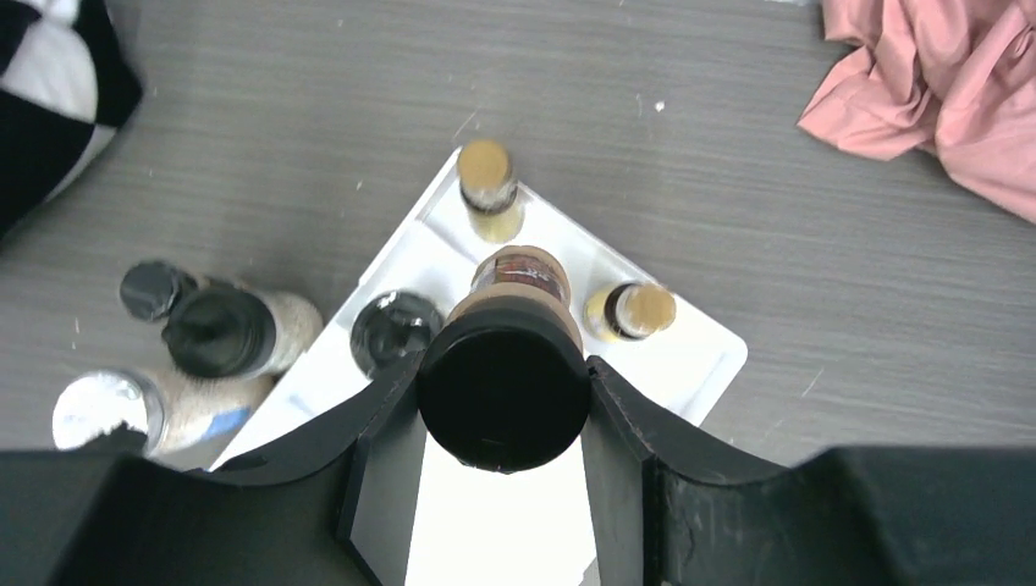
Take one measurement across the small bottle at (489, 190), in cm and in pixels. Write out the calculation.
True span ≈ 3.3 cm
Edges: (464, 198), (516, 183)
Apparent span = √((516 - 464)² + (198 - 183)²) = 54 px
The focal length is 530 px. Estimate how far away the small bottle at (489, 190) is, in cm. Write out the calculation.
Depth = focal length · true span / apparent span = 530 · 3.3 / 54 = 32.4 cm
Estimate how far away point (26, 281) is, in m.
0.46
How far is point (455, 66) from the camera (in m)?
0.45
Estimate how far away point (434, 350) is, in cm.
12.4
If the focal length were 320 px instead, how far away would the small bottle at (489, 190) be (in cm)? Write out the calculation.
Depth = focal length · true span / apparent span = 320 · 3.3 / 54 = 19.6 cm
